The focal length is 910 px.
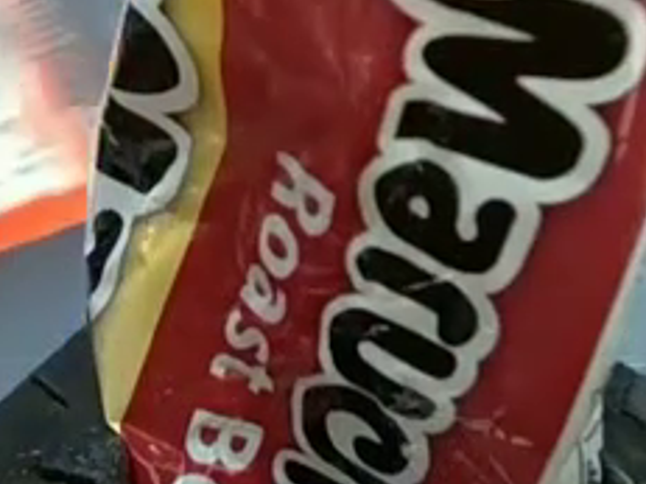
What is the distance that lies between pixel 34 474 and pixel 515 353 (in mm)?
33

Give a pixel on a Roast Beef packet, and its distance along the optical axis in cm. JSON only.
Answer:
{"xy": [426, 135], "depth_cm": 6.2}

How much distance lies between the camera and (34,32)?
0.26 metres

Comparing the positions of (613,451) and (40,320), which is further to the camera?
(40,320)

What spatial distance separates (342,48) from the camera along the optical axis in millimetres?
62

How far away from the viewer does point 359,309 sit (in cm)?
6.6

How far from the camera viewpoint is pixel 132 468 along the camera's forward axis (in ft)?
0.22

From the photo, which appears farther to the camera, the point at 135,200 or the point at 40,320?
the point at 40,320

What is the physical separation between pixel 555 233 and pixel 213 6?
2.9 cm

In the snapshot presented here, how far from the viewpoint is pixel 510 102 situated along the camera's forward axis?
61 millimetres

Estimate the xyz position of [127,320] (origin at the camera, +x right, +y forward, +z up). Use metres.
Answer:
(-0.016, 0.072, -0.006)

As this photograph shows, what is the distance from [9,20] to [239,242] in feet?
0.72

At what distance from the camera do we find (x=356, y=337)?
6.6cm

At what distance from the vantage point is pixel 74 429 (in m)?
0.07

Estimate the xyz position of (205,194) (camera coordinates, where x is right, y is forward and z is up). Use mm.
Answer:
(-9, 69, 4)

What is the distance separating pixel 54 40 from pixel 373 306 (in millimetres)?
234

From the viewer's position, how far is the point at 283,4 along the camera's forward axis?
0.206 feet
